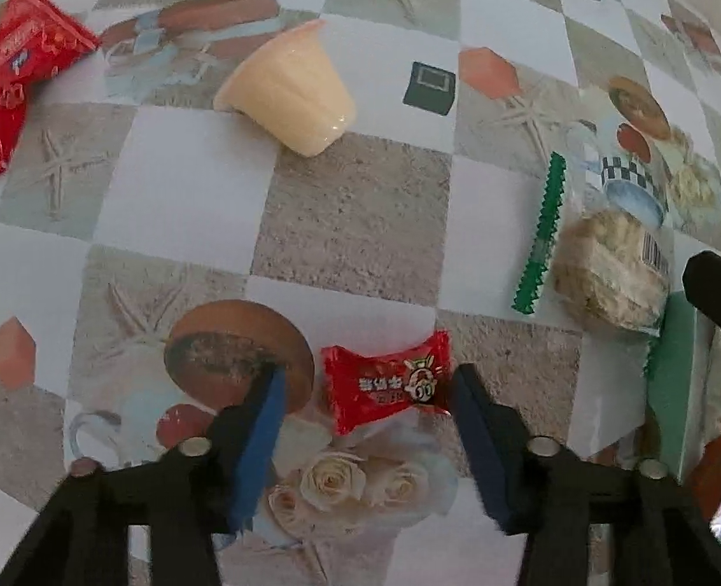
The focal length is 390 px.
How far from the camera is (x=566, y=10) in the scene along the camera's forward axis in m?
0.165

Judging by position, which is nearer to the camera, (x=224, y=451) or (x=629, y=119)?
(x=224, y=451)

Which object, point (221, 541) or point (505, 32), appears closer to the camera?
point (221, 541)

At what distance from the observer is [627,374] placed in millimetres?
142

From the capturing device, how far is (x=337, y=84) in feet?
0.378

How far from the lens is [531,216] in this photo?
14.4 cm

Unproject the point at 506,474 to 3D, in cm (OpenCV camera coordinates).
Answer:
(3.0, 3.8, 7.1)

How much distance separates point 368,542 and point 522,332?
0.097m

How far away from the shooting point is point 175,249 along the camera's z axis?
12.6 cm

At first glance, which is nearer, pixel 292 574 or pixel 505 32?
pixel 292 574

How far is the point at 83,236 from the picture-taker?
4.80 inches

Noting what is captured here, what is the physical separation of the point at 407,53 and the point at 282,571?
216 mm

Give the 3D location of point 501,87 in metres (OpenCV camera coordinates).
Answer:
(0.063, -0.092, 0.150)

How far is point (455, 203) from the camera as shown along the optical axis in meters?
0.140

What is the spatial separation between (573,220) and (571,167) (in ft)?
0.084

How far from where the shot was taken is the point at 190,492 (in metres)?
0.063

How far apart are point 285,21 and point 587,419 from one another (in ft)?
0.711

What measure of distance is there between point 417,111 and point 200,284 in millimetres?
106

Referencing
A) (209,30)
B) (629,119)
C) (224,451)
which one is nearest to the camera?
(224,451)

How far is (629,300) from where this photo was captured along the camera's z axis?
123 mm

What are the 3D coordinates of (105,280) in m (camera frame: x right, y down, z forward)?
(-0.094, -0.003, 0.122)

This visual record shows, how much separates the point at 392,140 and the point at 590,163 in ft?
0.312

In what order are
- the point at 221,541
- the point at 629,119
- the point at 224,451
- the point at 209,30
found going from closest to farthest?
the point at 224,451, the point at 221,541, the point at 209,30, the point at 629,119
